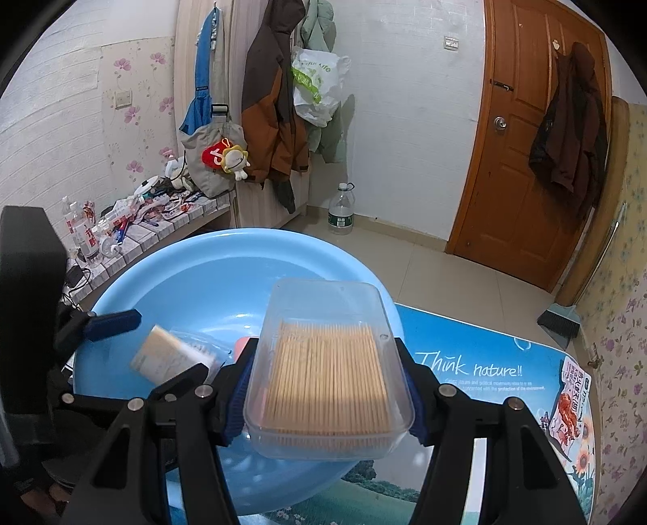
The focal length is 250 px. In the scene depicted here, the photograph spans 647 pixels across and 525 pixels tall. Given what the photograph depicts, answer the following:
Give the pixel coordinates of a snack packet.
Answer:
(574, 408)

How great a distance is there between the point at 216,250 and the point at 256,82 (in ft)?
2.653

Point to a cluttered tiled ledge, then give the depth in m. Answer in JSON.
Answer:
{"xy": [141, 225], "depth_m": 0.716}

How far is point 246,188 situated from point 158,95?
2.280ft

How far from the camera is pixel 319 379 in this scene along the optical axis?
9.8cm

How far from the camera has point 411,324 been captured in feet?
0.925

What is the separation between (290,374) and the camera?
99 millimetres

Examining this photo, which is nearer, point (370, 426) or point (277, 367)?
point (370, 426)

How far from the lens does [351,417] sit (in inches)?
3.17

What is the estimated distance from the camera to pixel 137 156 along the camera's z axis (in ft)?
2.604

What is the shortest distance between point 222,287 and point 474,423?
0.836 ft

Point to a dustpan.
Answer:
(559,318)

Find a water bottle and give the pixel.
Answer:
[342,210]

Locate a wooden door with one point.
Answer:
[525, 161]

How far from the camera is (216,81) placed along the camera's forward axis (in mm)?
641

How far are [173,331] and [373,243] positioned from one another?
1344 millimetres

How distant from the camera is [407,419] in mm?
76

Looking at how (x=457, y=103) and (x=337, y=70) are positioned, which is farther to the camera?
(x=457, y=103)

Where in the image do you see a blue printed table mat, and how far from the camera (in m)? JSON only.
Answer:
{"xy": [485, 368], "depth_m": 0.228}

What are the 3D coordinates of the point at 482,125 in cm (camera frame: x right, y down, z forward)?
(82.6, -79.3, 91.1)

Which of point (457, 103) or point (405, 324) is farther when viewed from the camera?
point (457, 103)

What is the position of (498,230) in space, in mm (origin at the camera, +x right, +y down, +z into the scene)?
(1028, -277, 1180)

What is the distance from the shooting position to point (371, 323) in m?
0.128
